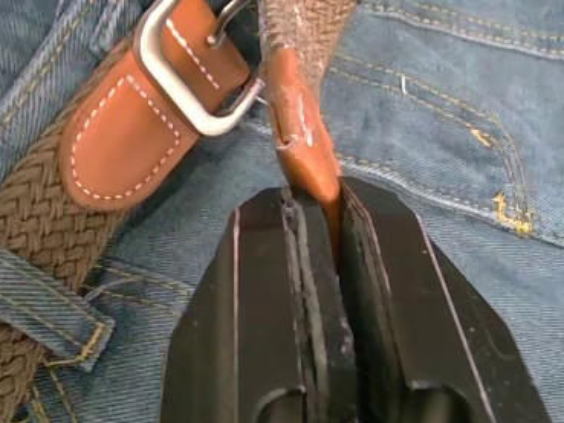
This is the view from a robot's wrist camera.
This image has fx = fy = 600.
Judging from the image, how far is the single buckle at 193,31 from pixel 55,135 (millimeters)? Roughly is fine. -> roughly 38 millimetres
Is it the case that the single buckle at 193,31 lies farther from the camera than pixel 537,211? Answer yes or no. -> no
How far apart are pixel 129,83 and pixel 286,77 in real space, point to point (millimeters)? Roughly is fine. -> roughly 53 millimetres
Can you measure pixel 5,170 to pixel 537,211 (millimeters)? Roughly is fine. -> roughly 176 millimetres
Which is at a greater distance from the camera, pixel 388,251 or pixel 129,83? -> pixel 129,83
Tell me how much more distant pixel 353,124 is than pixel 286,77. In millimeters, please. Roughly is fine. -> roughly 96 millimetres
